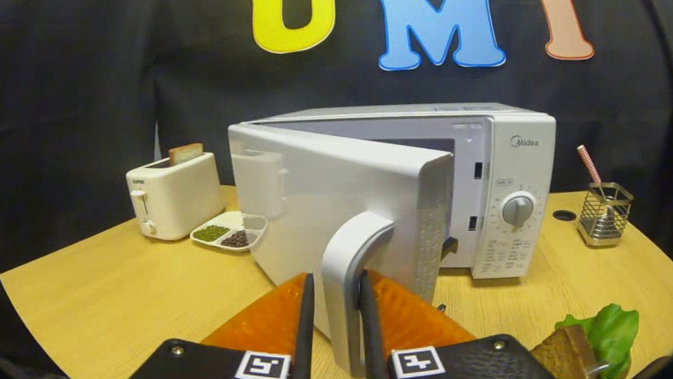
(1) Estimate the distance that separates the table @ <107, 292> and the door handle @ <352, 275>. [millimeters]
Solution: Just about 442 mm.
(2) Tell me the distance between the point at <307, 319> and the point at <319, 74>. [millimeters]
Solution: It's about 801 mm.
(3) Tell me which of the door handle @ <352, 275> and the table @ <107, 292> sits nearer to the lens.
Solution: Looks like the door handle.
